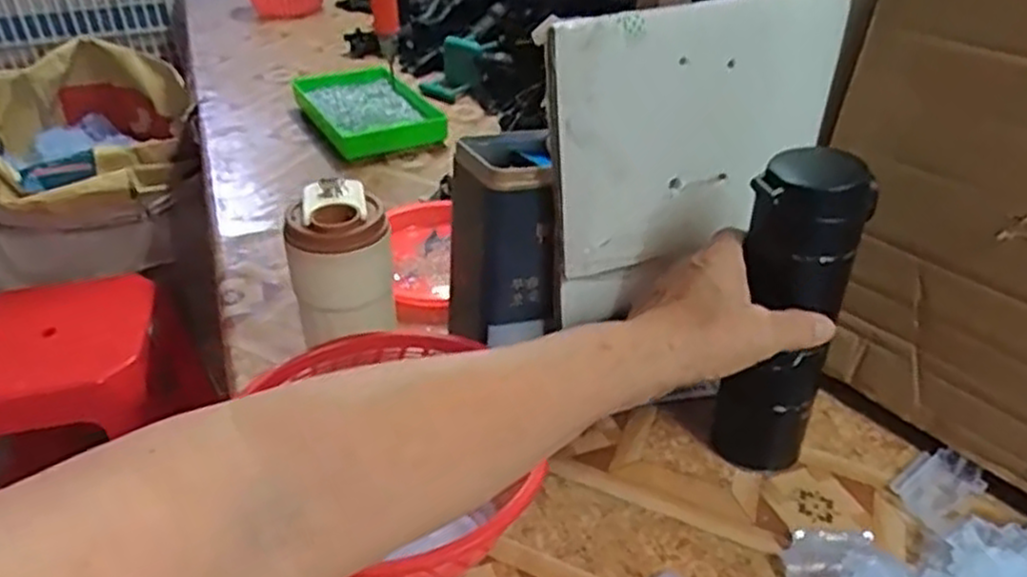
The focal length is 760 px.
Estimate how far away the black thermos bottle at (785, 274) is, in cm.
49.8
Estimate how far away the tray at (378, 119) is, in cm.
108.1
